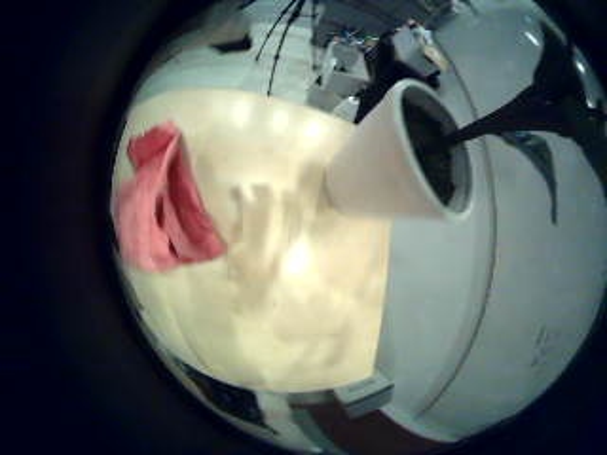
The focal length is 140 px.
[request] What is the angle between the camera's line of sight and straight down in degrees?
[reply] 7
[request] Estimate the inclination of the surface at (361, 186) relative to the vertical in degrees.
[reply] 3
